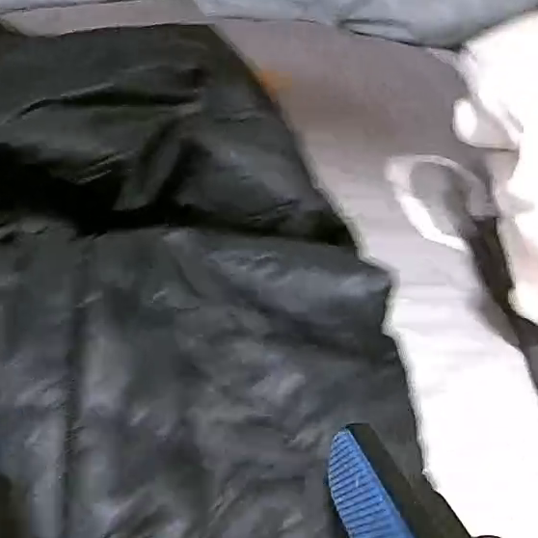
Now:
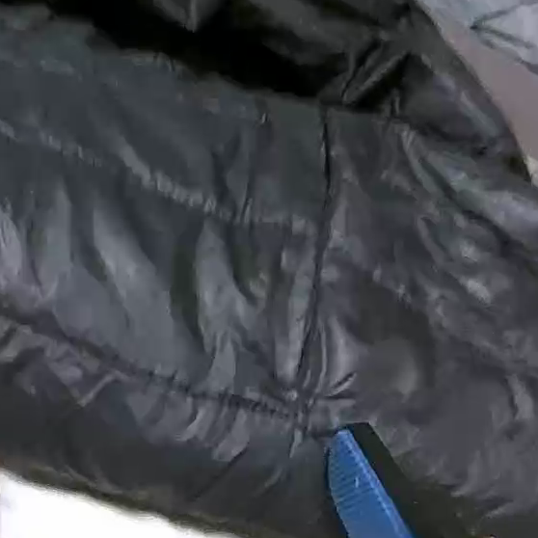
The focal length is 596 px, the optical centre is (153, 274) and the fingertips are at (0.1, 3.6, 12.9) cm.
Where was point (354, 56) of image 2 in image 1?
[138, 157]
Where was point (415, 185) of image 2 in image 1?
[191, 297]
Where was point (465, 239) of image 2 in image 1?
[252, 341]
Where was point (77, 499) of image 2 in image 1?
out of view
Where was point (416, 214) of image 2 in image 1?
[184, 336]
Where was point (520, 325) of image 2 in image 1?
[319, 419]
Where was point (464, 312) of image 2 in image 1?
[246, 429]
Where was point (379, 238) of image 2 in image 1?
[138, 380]
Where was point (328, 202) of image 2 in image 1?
[77, 362]
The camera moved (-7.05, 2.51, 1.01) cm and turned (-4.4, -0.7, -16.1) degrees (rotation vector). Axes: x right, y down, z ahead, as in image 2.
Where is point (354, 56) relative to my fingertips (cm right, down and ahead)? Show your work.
Match in image 1: (138, 157)
Lens distortion: too large to triangulate
Depth: about 22.1 cm
Right of the camera: about 8.2 cm
Down from the camera: about -8.9 cm
From the fingertips = (right, down, depth) - fingertips = (8.2, -8.9, 22.1) - (0.1, 3.6, 12.9) = (8.1, -12.5, 9.2) cm
If I closed now, would that point be between the fingertips? no
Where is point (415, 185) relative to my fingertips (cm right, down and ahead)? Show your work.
Match in image 1: (191, 297)
Lens distortion: too large to triangulate
Depth: about 16.6 cm
Right of the camera: about 7.9 cm
Down from the camera: about -2.7 cm
From the fingertips = (right, down, depth) - fingertips = (7.9, -2.7, 16.6) - (0.1, 3.6, 12.9) = (7.8, -6.3, 3.7) cm
If I closed now, would that point be between the fingertips? no
